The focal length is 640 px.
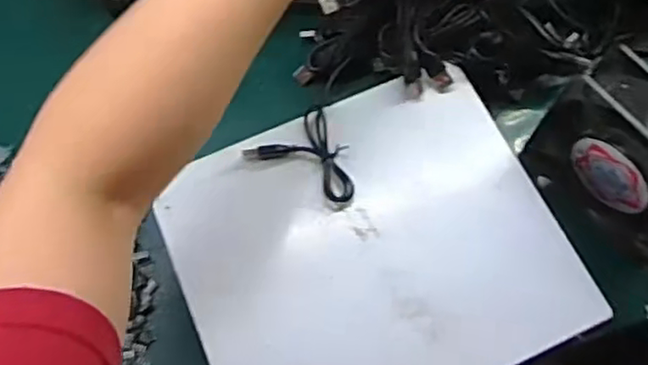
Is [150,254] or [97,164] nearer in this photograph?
[97,164]

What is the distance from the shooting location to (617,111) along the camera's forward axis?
0.401 meters

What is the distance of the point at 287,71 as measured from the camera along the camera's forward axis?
526 millimetres

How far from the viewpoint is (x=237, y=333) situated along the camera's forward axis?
1.395 feet

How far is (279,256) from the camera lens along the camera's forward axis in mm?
444

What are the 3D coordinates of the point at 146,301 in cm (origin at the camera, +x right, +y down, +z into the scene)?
(-12.9, 8.6, 46.6)

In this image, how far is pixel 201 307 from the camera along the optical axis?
0.430 m

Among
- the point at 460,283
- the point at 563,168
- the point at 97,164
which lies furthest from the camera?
the point at 563,168

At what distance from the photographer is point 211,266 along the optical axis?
438 millimetres

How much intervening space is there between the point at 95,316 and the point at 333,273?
0.216m

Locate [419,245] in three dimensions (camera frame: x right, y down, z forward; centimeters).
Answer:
(6.6, 4.3, 45.1)

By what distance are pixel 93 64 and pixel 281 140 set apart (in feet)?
0.639

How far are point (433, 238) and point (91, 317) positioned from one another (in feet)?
0.871

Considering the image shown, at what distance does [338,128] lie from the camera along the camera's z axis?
18.69 inches

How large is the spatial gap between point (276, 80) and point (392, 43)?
0.333 feet

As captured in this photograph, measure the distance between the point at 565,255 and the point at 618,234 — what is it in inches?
2.52

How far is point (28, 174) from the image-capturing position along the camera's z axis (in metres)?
0.273

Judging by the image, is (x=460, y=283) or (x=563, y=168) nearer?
(x=460, y=283)

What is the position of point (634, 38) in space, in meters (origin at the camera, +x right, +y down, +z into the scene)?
(0.260, -0.121, 0.542)

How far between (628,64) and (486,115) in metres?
0.103

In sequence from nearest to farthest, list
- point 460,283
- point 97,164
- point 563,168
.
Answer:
1. point 97,164
2. point 460,283
3. point 563,168

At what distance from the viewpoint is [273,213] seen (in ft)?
1.488
